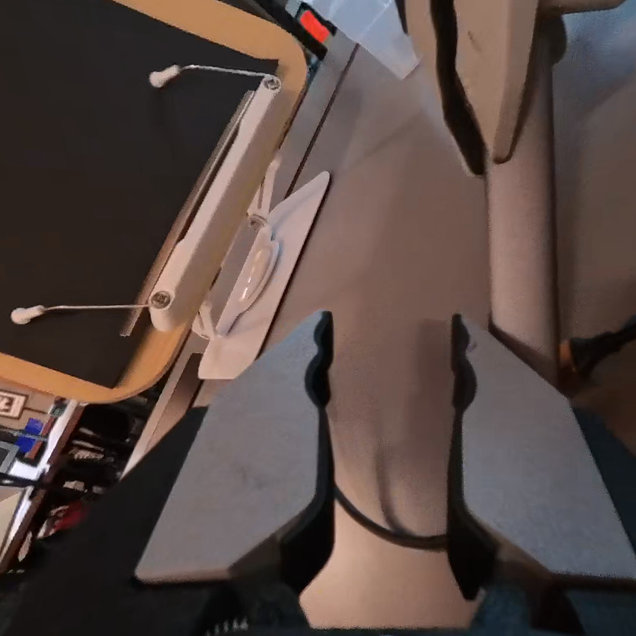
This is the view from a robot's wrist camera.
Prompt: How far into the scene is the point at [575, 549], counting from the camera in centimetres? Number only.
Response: 5.7

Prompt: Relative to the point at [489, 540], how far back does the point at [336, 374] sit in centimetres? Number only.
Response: 20.8

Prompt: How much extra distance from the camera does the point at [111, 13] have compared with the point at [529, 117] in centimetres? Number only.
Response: 28.4

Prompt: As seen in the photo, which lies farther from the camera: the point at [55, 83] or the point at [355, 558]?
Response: point at [55, 83]

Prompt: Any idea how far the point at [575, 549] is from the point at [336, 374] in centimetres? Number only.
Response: 21.4

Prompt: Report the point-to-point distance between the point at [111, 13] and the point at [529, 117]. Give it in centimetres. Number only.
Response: 40.1

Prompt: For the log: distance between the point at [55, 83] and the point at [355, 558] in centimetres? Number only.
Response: 40.3

